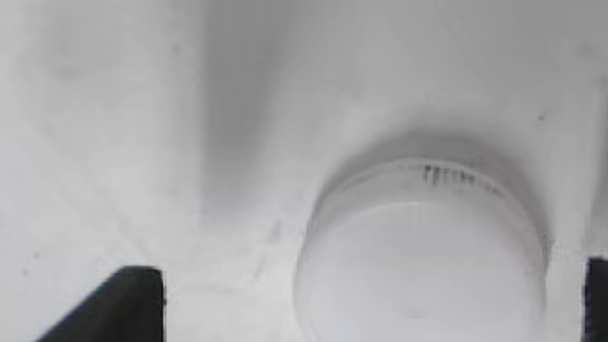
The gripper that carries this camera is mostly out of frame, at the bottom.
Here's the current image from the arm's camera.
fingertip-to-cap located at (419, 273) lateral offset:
7 millimeters to the right
